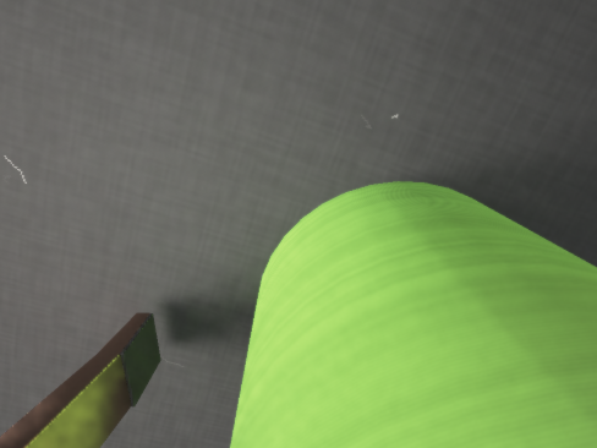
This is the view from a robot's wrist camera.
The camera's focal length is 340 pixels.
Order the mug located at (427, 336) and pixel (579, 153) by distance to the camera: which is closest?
the mug located at (427, 336)

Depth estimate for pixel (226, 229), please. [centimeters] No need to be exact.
approx. 10 centimeters

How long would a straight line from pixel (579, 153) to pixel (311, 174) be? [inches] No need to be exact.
approx. 3 inches

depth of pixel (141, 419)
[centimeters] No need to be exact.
approx. 13 centimeters

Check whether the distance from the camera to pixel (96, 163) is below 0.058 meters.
no

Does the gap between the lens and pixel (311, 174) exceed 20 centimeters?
no

